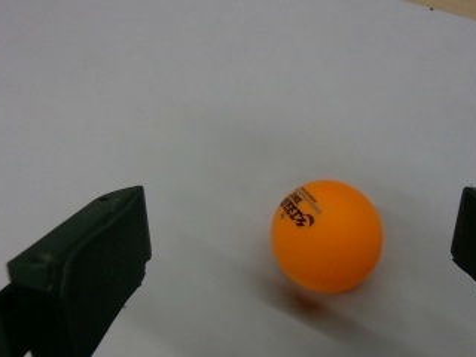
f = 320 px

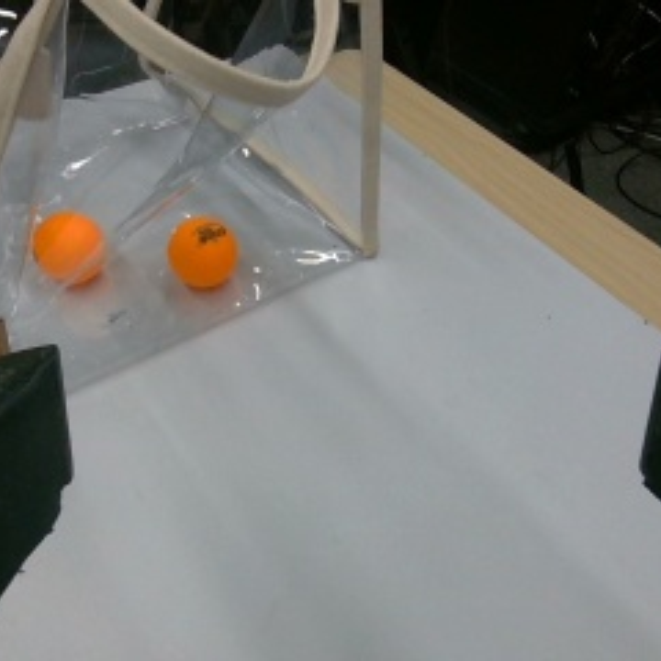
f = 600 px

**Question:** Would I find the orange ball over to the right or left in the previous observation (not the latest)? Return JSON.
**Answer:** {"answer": "right"}

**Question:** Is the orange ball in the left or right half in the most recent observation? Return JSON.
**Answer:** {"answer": "left"}

